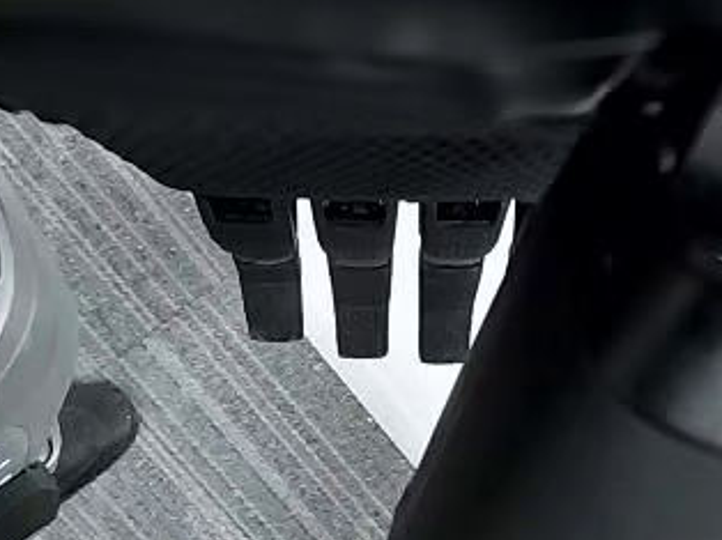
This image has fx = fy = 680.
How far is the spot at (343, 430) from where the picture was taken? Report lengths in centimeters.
~58.9 cm.

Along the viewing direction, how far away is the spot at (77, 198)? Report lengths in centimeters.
~59.6 cm.

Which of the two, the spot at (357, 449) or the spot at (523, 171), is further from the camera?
The spot at (357, 449).

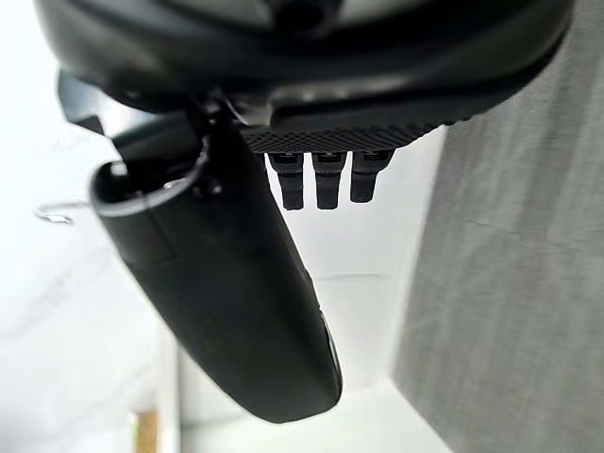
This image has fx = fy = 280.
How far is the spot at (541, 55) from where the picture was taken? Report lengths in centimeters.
~5.1 cm.

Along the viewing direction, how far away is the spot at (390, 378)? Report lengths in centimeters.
~103.8 cm.

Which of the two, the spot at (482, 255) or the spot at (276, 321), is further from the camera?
The spot at (482, 255).

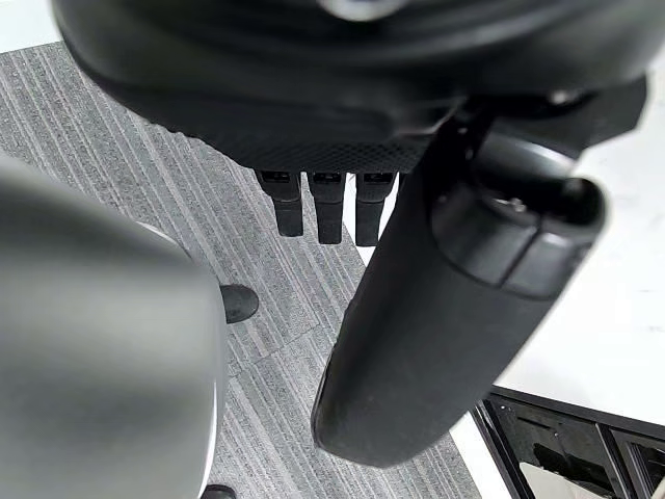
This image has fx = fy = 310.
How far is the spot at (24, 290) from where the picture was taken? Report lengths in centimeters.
~6.9 cm.

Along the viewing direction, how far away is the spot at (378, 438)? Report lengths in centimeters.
~6.3 cm.

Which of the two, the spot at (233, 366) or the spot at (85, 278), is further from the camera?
The spot at (233, 366).

